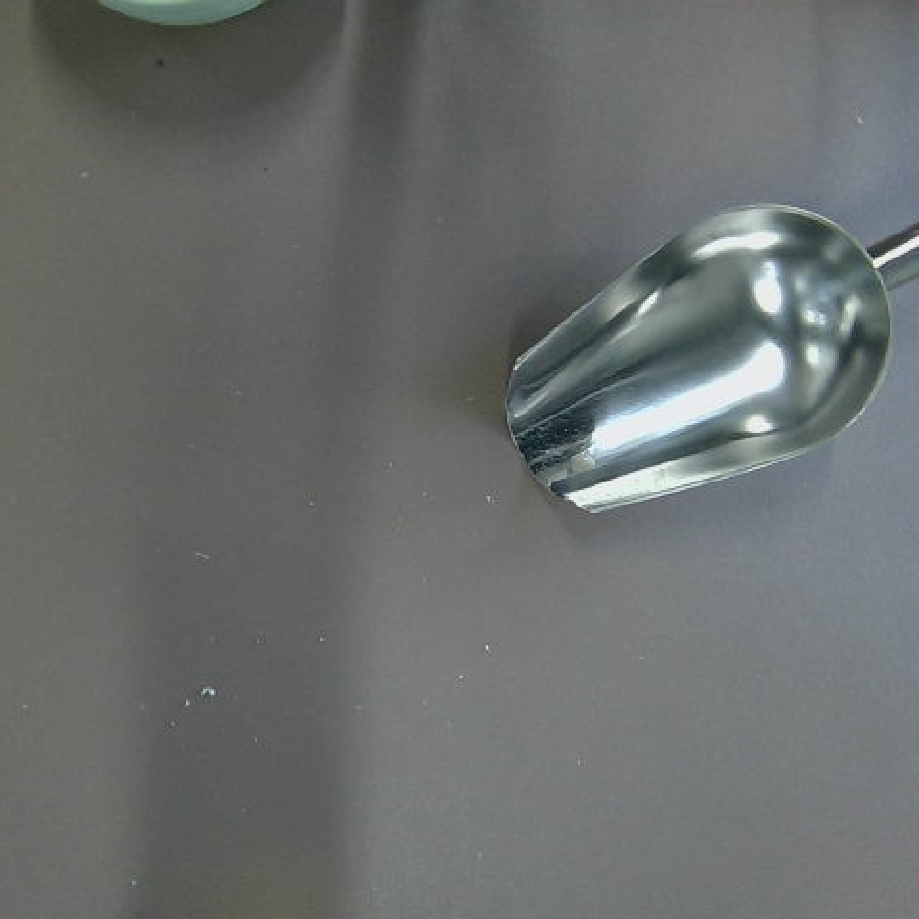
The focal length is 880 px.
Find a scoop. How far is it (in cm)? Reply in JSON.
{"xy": [699, 358], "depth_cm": 35.1}
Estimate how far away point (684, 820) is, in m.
0.37
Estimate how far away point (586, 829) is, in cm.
37.1
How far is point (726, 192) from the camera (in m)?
0.38
